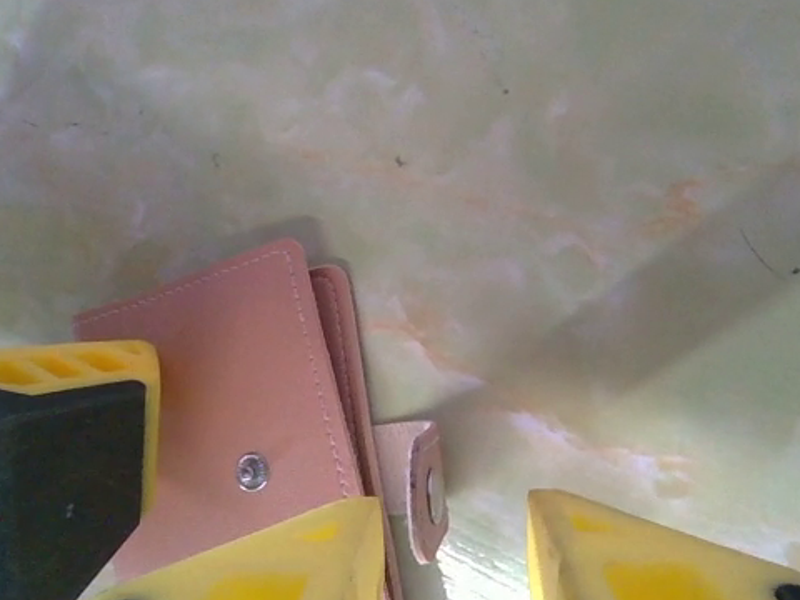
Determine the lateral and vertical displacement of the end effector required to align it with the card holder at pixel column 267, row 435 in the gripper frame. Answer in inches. left 1.8 inches and down 1.3 inches
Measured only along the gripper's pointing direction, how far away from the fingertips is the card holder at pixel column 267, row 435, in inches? 2.4 inches
